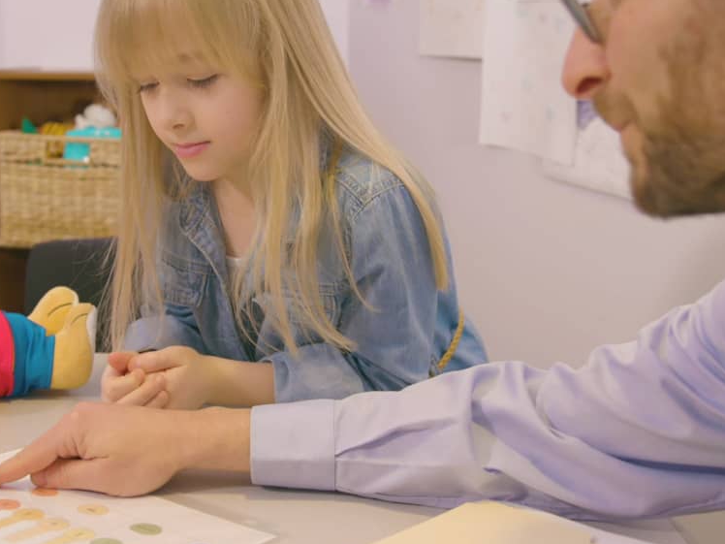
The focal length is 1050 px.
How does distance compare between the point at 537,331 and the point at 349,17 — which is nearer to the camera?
the point at 537,331

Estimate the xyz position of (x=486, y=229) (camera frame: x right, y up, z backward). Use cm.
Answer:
(25, 9, -216)

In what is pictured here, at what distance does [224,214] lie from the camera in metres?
1.33

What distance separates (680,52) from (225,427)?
0.49m

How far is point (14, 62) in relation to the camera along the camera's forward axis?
10.1ft

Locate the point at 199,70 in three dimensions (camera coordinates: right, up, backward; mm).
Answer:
(-182, 224, -1163)

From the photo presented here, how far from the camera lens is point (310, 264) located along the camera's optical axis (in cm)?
118

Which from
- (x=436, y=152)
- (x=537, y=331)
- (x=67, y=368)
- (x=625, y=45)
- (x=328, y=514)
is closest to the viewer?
(x=625, y=45)

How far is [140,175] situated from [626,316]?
774 millimetres

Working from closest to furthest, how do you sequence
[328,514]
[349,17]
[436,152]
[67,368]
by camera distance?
1. [328,514]
2. [67,368]
3. [436,152]
4. [349,17]

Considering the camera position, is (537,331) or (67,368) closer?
(67,368)

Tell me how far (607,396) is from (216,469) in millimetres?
335

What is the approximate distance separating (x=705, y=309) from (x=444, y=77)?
1572mm

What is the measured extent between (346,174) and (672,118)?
62 centimetres

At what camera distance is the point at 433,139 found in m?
2.40

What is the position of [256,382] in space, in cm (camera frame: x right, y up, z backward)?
(-12, -12, -116)

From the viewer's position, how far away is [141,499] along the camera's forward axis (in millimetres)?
854

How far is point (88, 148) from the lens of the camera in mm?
2582

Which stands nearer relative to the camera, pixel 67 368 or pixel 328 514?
pixel 328 514

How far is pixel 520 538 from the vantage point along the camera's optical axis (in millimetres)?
775

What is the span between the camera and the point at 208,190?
4.38 ft

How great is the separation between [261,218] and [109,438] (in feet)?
1.37

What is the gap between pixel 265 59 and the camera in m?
1.20
